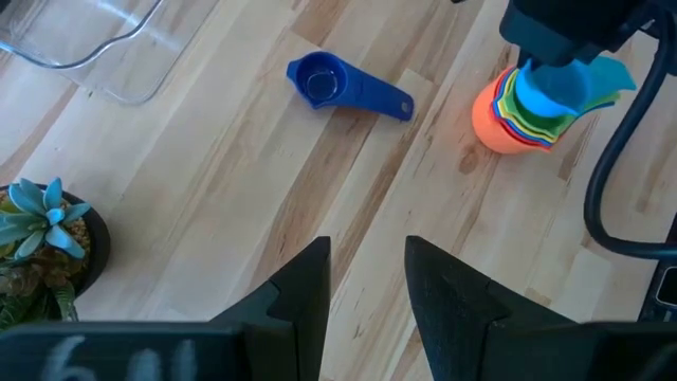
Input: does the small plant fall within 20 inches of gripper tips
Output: Yes
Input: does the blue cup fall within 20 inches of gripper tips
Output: Yes
